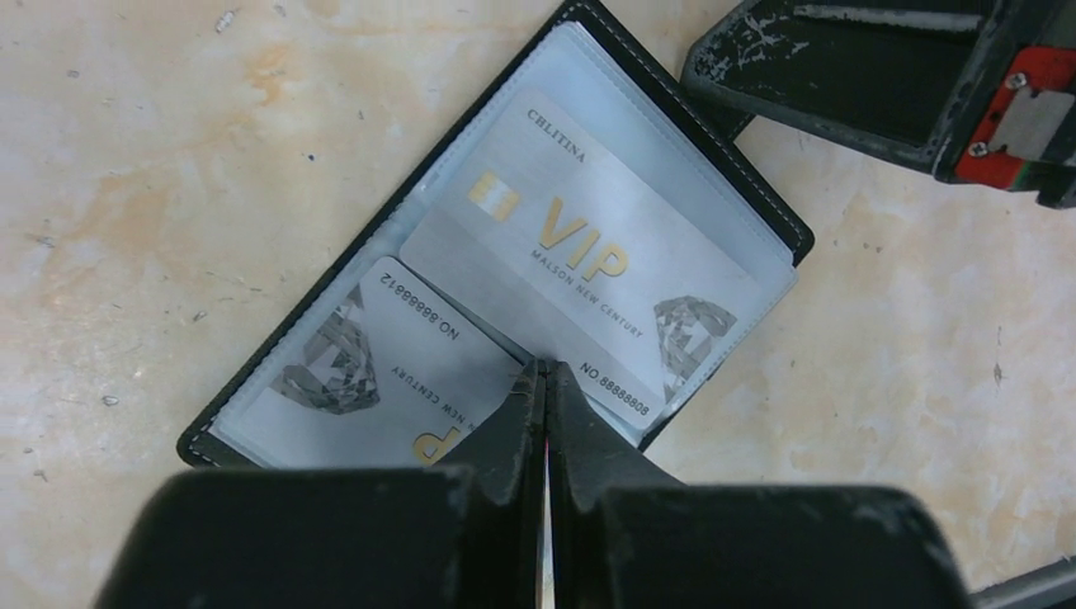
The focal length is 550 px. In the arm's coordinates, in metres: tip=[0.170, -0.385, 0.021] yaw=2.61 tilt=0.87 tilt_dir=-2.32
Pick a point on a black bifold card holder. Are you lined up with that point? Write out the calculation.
Black bifold card holder: pixel (588, 241)
Where the gripper would land if lowered straight down: (537, 370)
Error right in the picture ~ 0.011 m
Error up in the picture ~ 0.037 m
Picture right, in the arm's axes = (cos(yaw), sin(yaw)) = (cos(2.61), sin(2.61)) = (-0.862, 0.507)
Picture up, in the arm's axes = (-sin(yaw), cos(yaw)) = (-0.507, -0.862)
Move = error right * picture right + error up * picture up = 0.011 * (-0.862, 0.507) + 0.037 * (-0.507, -0.862) = (-0.028, -0.026) m
Goal = tip + move = (0.170, -0.385) + (-0.028, -0.026) = (0.142, -0.411) m
Distance to move = sqrt((-0.028)**2 + (-0.026)**2) = 0.038 m
Lined up (within 0.02 m)? 0.038 >= 0.02, so no
